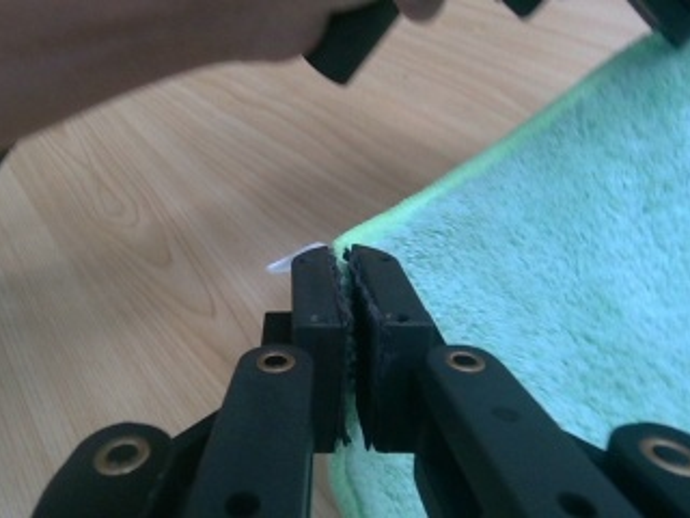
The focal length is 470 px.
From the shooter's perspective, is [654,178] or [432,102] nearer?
[654,178]

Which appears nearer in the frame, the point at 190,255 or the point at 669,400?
the point at 669,400

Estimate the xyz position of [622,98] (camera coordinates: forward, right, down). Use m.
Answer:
(0.194, 0.108, -0.063)

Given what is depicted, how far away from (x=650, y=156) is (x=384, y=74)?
0.622ft

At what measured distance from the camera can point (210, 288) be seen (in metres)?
0.21

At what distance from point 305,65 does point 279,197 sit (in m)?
0.15

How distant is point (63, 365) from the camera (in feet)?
0.60

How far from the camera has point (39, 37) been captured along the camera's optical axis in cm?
11.8

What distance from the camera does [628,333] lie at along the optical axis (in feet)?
0.61

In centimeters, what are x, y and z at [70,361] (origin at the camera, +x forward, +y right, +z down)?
(18.4, -11.4, 4.3)

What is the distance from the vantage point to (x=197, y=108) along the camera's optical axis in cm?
31.1

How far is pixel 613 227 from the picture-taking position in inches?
7.66

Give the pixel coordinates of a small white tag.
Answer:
(283, 264)

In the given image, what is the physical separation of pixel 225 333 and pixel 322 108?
176mm

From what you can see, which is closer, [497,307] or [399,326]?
[399,326]

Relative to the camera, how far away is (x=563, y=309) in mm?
189

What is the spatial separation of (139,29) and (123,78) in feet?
0.06

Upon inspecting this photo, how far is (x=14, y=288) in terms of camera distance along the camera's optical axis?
210mm
